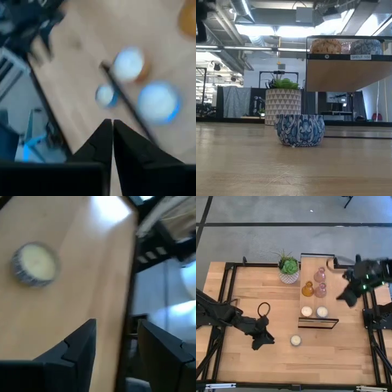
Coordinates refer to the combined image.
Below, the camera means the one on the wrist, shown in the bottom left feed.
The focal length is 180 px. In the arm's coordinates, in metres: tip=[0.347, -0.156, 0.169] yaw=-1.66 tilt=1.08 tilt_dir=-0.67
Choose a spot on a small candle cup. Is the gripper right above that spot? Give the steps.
Small candle cup: at (35, 264)
Where the gripper would land: (11, 355)
Offset right in the picture ≈ -0.007 m (as if seen from straight overhead; perspective puts the point's pixel right of the landing spot)
Offset up in the picture ≈ 0.115 m
Picture right, in the arm's axes = (cos(yaw), sin(yaw)) = (cos(-1.66), sin(-1.66)) = (-0.089, -0.996)
Picture up, in the arm's axes = (-sin(yaw), cos(yaw)) = (0.996, -0.089)
Move = offset right × picture right + offset up × picture up = -0.007 × (-0.089, -0.996) + 0.115 × (0.996, -0.089) = (0.115, -0.003) m
New position = tip + move = (0.347, -0.156) + (0.115, -0.003) = (0.462, -0.159) m
Length of the move = √(0.115² + (-0.003)²) = 0.115 m
Lined up (within 0.02 m)? 0.115 ≥ 0.02, so no
